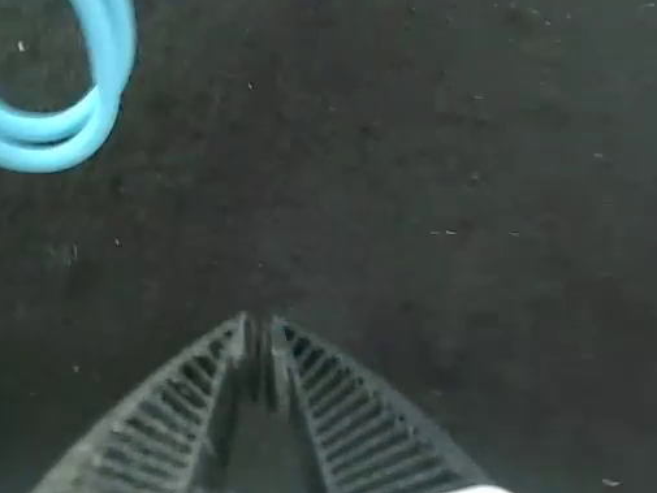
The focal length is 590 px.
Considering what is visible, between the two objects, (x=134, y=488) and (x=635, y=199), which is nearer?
(x=134, y=488)

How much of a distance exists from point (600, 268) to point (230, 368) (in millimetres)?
157

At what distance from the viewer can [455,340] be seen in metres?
0.205

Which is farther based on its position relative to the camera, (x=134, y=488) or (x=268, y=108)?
(x=268, y=108)

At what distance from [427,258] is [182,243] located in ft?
0.283

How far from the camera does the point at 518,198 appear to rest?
22.2cm

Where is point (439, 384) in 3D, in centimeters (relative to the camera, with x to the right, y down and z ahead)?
(3.7, 4.7, 20.1)

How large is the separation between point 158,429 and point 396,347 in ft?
0.386

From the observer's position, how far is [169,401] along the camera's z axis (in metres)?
0.103

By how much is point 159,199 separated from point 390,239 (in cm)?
8.3

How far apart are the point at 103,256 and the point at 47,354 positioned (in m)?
0.036

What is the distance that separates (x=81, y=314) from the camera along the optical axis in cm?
19.2

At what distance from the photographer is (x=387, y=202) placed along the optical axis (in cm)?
21.6

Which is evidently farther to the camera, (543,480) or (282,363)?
(543,480)

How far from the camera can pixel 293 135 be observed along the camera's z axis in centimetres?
21.9

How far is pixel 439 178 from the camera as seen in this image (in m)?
0.221

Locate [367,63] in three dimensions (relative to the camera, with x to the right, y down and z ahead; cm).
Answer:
(1.5, -7.1, 23.1)

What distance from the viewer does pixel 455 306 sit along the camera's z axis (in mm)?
208

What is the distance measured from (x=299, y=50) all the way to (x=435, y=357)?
126 millimetres

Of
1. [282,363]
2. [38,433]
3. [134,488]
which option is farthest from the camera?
[38,433]

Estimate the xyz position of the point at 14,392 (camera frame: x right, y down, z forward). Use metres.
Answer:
(-0.100, 0.046, 0.184)

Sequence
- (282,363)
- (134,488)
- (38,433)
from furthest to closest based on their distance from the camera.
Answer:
1. (38,433)
2. (282,363)
3. (134,488)

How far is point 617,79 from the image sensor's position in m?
0.242
